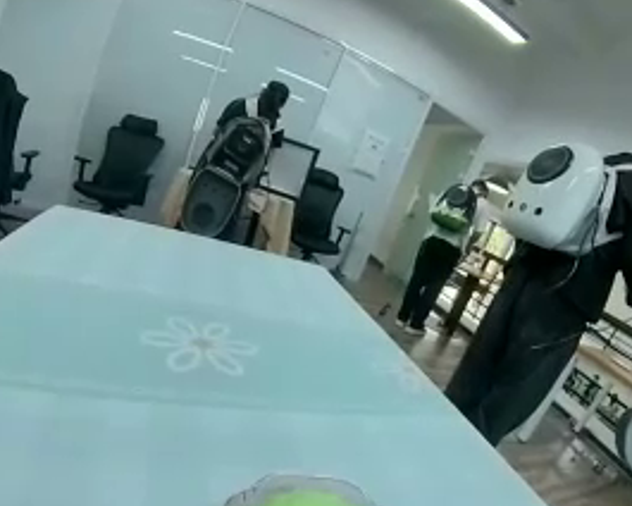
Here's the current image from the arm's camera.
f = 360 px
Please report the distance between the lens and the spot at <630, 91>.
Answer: 106.7 inches
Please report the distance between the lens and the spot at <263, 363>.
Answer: 19.6 inches
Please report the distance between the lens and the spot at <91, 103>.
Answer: 118.6 inches
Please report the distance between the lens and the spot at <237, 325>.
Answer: 23.2 inches
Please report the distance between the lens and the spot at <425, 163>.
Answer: 192.3 inches
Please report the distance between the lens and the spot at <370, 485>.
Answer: 12.4 inches
